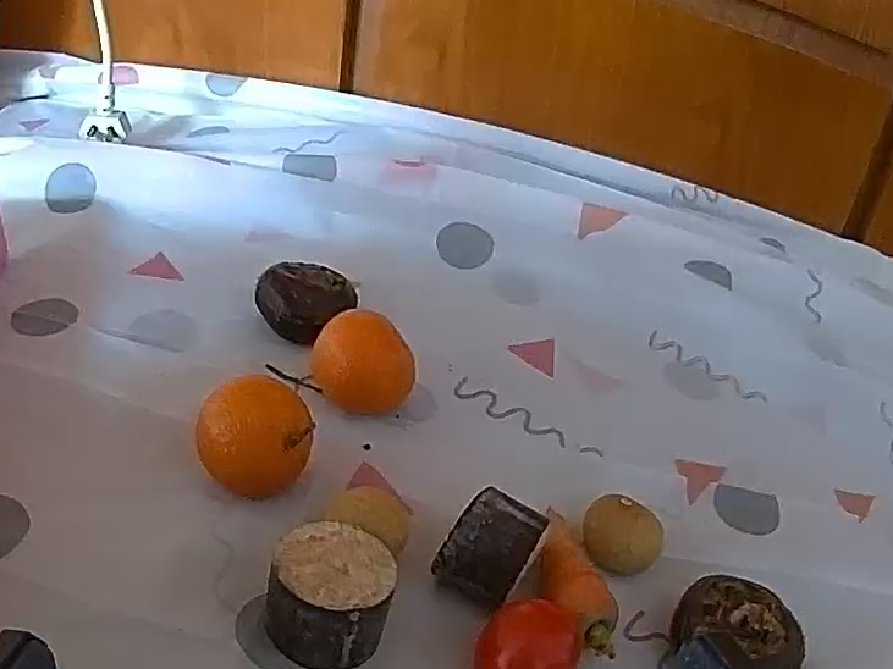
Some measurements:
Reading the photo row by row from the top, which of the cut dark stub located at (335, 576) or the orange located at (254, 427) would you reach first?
The orange

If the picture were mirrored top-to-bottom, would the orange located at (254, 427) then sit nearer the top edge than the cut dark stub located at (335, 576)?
No

